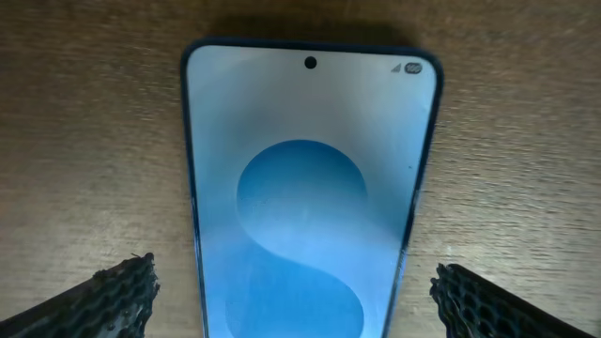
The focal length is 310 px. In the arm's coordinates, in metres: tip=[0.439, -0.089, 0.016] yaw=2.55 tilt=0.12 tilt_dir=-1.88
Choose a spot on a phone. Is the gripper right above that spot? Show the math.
Phone: at (310, 114)
Where the gripper would land: (299, 248)
Offset right in the image ≈ 0.003 m
Offset up in the image ≈ 0.049 m
Image right, in the arm's axes = (cos(yaw), sin(yaw)) = (cos(2.55), sin(2.55)) = (-0.830, 0.558)
Image up, in the arm's axes = (-sin(yaw), cos(yaw)) = (-0.558, -0.830)
Move = offset right · image right + offset up · image up = 0.003 · (-0.830, 0.558) + 0.049 · (-0.558, -0.830) = (-0.030, -0.039) m
Goal = tip + move = (0.439, -0.089) + (-0.030, -0.039) = (0.409, -0.128) m
Length of the move = √((-0.030)² + (-0.039)²) = 0.049 m
Lined up (within 0.02 m)? 0.049 ≥ 0.02, so no
